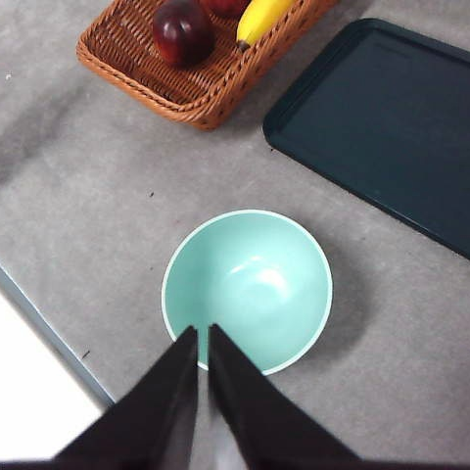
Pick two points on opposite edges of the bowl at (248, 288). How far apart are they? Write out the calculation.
Real size ≈ 11.7 cm
Opposite edges: (163, 284), (332, 297)
Size in the image = √((332 - 163)² + (297 - 284)²) = 169 px
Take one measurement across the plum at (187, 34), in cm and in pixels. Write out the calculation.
Real size ≈ 6.3 cm
Opposite edges: (153, 34), (214, 34)
Size in the image = 214 - 153 = 61 px
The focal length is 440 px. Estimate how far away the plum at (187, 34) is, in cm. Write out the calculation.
Distance from the camera = focal length × real size / size in the image = 440 × 6.3 / 61 = 45.4 cm
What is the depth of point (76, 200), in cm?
45.5
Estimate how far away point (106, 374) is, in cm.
36.6
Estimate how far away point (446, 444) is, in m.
0.28
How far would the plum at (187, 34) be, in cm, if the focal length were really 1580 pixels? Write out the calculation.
Distance from the camera = focal length × real size / size in the image = 1580 × 6.3 / 61 = 163.2 cm
